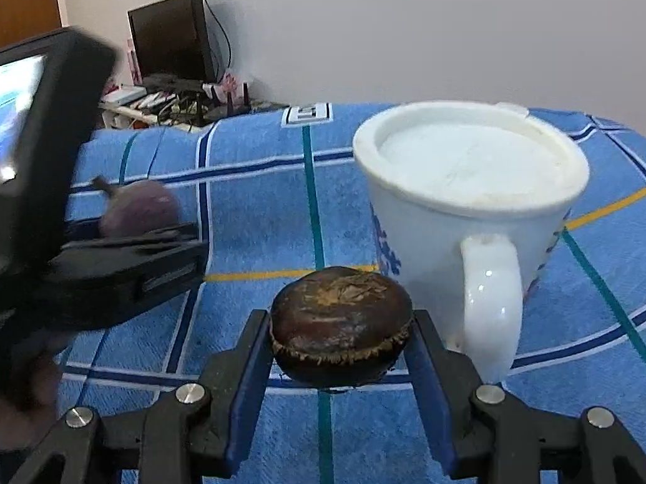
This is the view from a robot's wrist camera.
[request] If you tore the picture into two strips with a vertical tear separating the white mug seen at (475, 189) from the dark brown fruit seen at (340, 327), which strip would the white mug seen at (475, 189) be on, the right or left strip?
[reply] Right
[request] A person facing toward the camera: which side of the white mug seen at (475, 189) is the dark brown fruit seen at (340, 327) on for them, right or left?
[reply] Right
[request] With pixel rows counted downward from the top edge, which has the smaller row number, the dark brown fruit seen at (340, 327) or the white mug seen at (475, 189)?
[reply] The white mug
